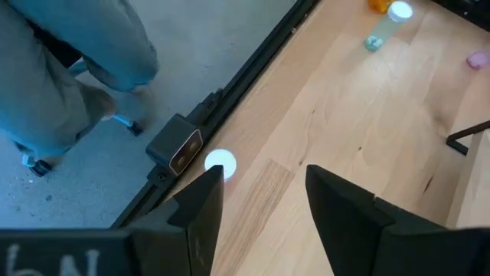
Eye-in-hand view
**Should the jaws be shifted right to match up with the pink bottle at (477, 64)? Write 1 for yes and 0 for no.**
1

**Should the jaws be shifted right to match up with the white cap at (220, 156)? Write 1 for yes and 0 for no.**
0

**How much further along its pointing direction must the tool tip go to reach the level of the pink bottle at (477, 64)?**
27.3 cm.

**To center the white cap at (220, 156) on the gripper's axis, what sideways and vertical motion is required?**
Left by 3.1 cm, down by 3.4 cm.

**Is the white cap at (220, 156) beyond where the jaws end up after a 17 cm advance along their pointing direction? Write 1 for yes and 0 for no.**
0

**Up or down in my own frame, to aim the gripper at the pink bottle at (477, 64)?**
Up.

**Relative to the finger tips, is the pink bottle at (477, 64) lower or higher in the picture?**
Higher.

